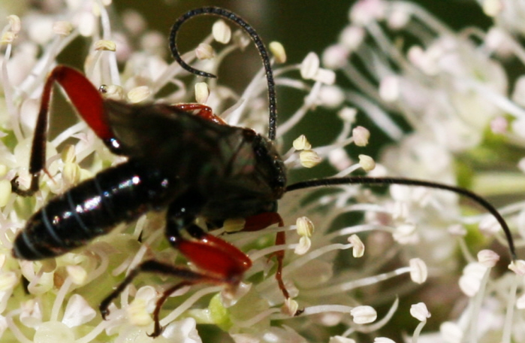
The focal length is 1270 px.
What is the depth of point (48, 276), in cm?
4.7
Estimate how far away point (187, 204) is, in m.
0.045
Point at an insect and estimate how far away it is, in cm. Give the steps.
Position in the image: (173, 180)
Opposite edges: (16, 180), (504, 221)
Size in the image = √((504 − 16)² + (221 − 180)²) = 490 px
True size ≈ 1.7 cm
Depth = focal length × true size / size in the image = 1270 × 1.7 / 490 = 4.4 cm
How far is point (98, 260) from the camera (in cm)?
4.7
